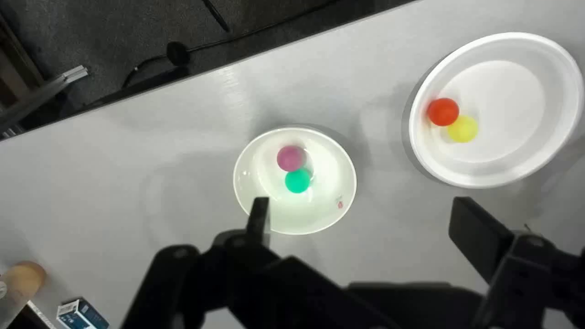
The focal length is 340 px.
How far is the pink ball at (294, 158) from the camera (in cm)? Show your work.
Actual size ≈ 4.2 cm
Edge pixels: (277, 158), (304, 158)
Size in pixels = 304 − 277 = 27 px
Distance = focal length × actual size / size in pixels = 340 × 4.2 / 27 = 52.9 cm
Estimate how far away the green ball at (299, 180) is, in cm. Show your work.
Actual size ≈ 4.0 cm
Edge pixels: (286, 185), (310, 177)
Size in pixels = √((310 − 286)² + (185 − 177)²) = 25 px
Distance = focal length × actual size / size in pixels = 340 × 4.0 / 25 = 54.4 cm
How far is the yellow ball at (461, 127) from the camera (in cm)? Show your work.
Actual size ≈ 3.6 cm
Edge pixels: (455, 121), (472, 139)
Size in pixels = √((472 − 455)² + (139 − 121)²) = 25 px
Distance = focal length × actual size / size in pixels = 340 × 3.6 / 25 = 49.0 cm
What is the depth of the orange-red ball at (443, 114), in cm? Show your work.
Actual size ≈ 3.8 cm
Edge pixels: (443, 98), (443, 125)
Size in pixels = 125 − 98 = 27 px
Distance = focal length × actual size / size in pixels = 340 × 3.8 / 27 = 47.9 cm
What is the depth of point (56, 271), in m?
0.71
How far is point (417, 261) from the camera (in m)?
0.63
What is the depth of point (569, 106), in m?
0.46
